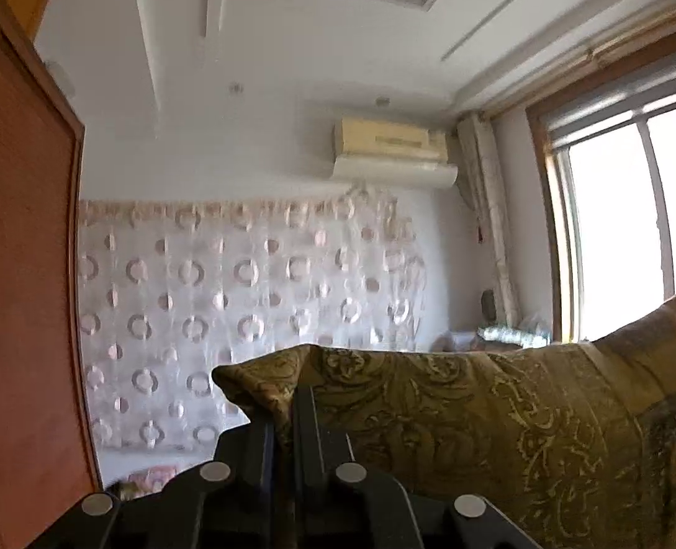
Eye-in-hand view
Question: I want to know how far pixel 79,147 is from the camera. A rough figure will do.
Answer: 1.0 m

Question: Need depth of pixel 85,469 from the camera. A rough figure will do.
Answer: 0.9 m

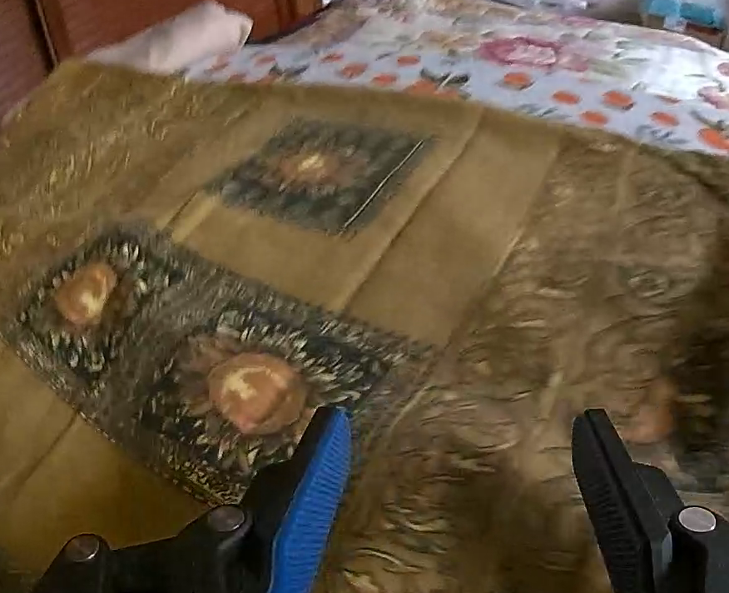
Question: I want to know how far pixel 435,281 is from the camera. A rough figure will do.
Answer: 0.2 m

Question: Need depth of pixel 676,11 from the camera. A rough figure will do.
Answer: 1.3 m

